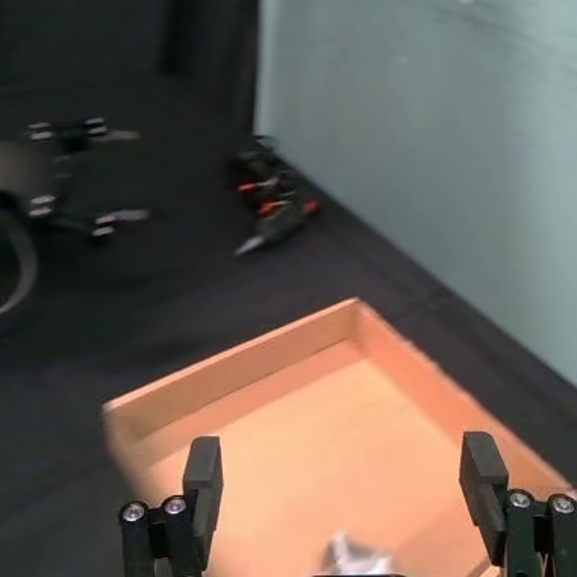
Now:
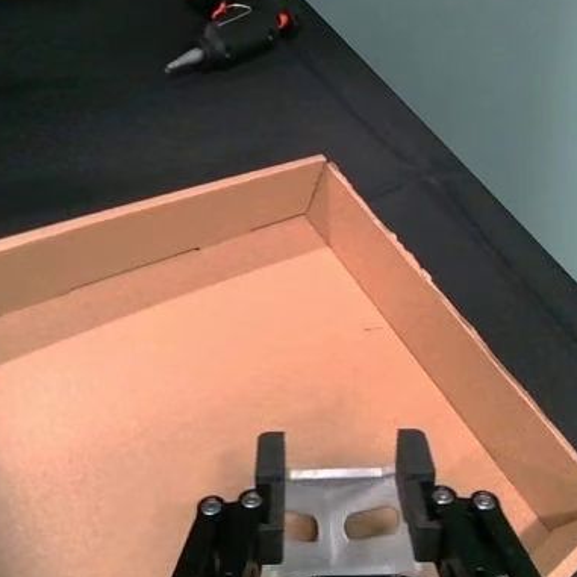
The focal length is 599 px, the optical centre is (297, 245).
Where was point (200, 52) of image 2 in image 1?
[261, 238]
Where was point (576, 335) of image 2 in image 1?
[549, 399]
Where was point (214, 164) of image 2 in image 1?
[281, 313]
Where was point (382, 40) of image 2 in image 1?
[382, 196]
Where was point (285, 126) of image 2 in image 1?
[324, 281]
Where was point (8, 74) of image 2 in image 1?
[139, 271]
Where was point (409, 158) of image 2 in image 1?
[413, 291]
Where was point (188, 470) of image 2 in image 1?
[301, 504]
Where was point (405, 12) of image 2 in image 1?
[396, 174]
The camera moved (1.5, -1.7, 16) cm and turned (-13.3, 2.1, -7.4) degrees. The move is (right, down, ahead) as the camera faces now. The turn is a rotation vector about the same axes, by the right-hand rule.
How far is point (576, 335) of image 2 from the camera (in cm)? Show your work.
Match in image 1: (549, 399)
Lens distortion: small
Corrected for the turn = (549, 399) rotated by (13.3, -2.1, 7.4) degrees = (503, 284)
Parallax in x = 503 − 576 = -73 px
Pixels from centre = 503 − 297 = 206 px
Depth = (focal length × move right − pixels from centre × move ahead) / parallax = (599 × 1.5 − 206 × 16) / (-73) = (898.5 − 3296) / (-73) = -2397.5 / (-73) = 32.8 cm
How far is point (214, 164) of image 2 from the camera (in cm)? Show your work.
Match in image 1: (281, 313)
Lens distortion: small
Corrected for the turn = (281, 313) rotated by (13.3, -2.1, 7.4) degrees = (259, 170)
Parallax in x = 259 − 214 = 45 px
Pixels from centre = 259 − 297 = -38 px
Depth = (focal length × move right − pixels from centre × move ahead) / parallax = (599 × 1.5 − (-38) × 16) / 45 = (898.5 − (-608)) / 45 = 1506.5 / 45 = 33.5 cm
